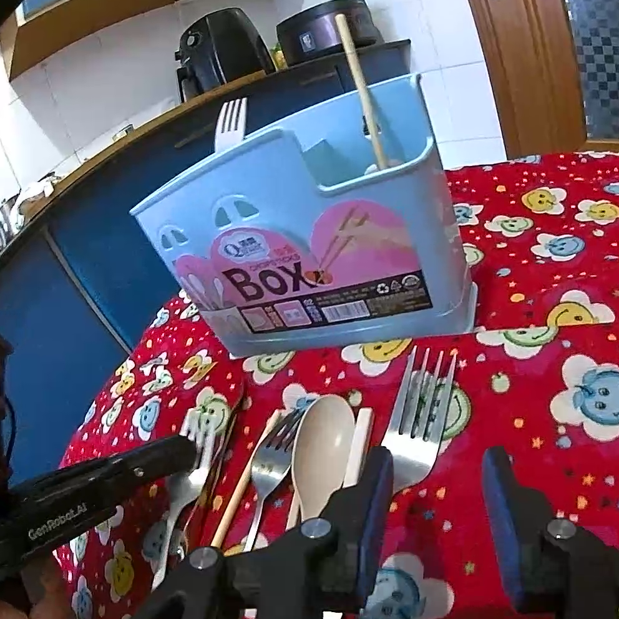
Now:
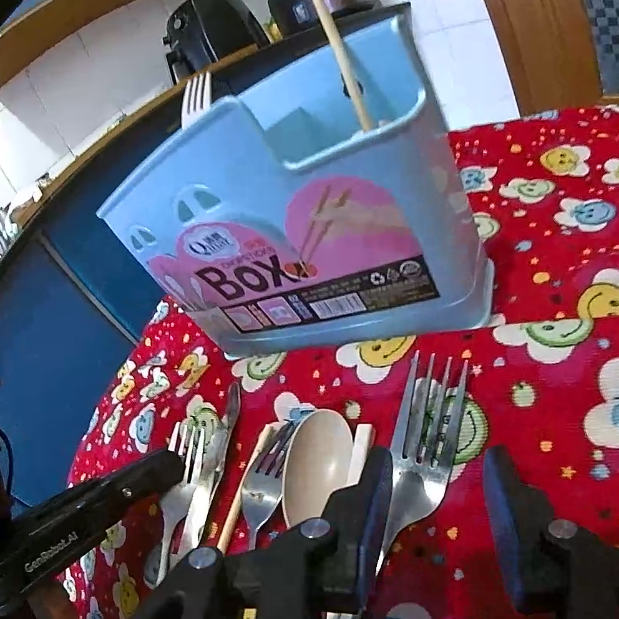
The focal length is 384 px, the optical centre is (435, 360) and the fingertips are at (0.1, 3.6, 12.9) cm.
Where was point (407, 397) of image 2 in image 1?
[404, 386]
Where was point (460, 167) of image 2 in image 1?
[453, 203]
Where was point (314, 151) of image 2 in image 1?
[345, 178]
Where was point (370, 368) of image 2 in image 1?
[372, 363]
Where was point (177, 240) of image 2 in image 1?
[213, 241]
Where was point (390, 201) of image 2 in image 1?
[401, 224]
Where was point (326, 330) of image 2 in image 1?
[333, 332]
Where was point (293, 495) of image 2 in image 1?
[301, 466]
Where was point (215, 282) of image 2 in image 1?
[239, 283]
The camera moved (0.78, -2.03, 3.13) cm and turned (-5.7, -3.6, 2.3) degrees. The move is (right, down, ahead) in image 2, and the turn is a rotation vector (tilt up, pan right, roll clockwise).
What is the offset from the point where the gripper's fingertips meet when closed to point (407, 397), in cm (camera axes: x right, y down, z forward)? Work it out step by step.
Match in image 1: (404, 386)
Lens distortion: small
Corrected for the turn = (404, 386) rotated by (5.7, 3.6, -2.3) degrees = (429, 348)
Shift in y = 348 − 397 = -49 px
Pixels from centre = 348 − 360 = -12 px
Depth = (focal length × move down − pixels from centre × move ahead) / shift = (384 × (-2.03) − (-12) × 3.13) / (-49) = (-779.52 − (-37.56)) / (-49) = -741.96 / (-49) = 15.1 cm
Right of the camera = (x − centre x) × depth / focal length = (407 − 435) × 15.1 / 384 = -1.1 cm
Down from the camera = (y − centre y) × depth / focal length = (397 − 360) × 15.1 / 384 = 1.5 cm
Offset = (right, down, depth) − fingertips = (-1.1, 1.5, 15.1) − (0.1, 3.6, 12.9) = (-1.2, -2.1, 2.2) cm
If I closed now, would that point be between the fingertips? no
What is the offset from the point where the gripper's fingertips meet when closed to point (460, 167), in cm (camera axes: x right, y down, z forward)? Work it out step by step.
Match in image 1: (453, 203)
Lens distortion: too large to triangulate
Depth ≈ 28.4 cm
Right of the camera ≈ 2.1 cm
Down from the camera ≈ -15.8 cm
Offset = (right, down, depth) − fingertips = (2.1, -15.8, 28.4) − (0.1, 3.6, 12.9) = (2.0, -19.4, 15.5) cm
If I closed now, would that point be between the fingertips? no
